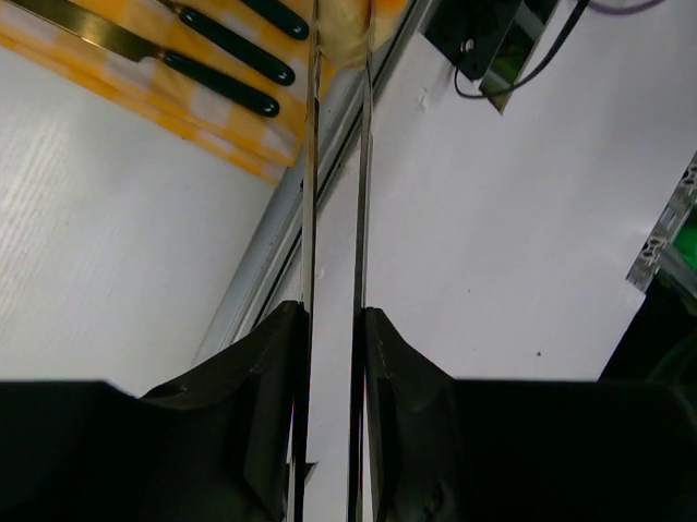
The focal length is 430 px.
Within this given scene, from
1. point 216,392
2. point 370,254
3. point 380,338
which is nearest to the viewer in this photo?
point 216,392

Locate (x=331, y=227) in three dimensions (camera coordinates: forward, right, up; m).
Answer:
(0.367, -0.015, 0.029)

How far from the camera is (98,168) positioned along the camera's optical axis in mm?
279

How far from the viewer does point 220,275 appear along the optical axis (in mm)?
341

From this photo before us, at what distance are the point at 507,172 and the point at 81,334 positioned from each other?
0.414 m

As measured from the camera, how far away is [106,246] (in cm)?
29.5

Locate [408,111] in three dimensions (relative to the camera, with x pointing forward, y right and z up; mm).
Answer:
(368, 52, 128)

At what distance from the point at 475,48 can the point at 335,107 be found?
0.463 feet

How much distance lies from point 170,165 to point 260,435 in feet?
0.852

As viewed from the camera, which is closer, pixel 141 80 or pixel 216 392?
pixel 216 392

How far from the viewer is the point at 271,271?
0.361 metres

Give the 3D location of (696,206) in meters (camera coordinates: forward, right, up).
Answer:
(0.673, 0.552, 0.086)

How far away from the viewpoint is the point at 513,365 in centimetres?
56.3

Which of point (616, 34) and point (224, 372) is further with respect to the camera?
point (616, 34)

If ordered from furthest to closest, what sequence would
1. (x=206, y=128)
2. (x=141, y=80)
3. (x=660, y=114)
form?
(x=660, y=114)
(x=206, y=128)
(x=141, y=80)

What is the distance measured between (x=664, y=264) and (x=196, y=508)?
79.2 centimetres

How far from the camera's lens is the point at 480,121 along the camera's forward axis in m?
0.410

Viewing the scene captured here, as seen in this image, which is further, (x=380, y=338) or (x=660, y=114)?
(x=660, y=114)

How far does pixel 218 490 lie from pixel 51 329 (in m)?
0.296

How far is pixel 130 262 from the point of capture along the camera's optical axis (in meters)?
0.306

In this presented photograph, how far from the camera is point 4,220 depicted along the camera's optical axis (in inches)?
10.36

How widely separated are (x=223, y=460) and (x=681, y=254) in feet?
2.755

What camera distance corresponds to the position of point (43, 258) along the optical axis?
27.9 centimetres
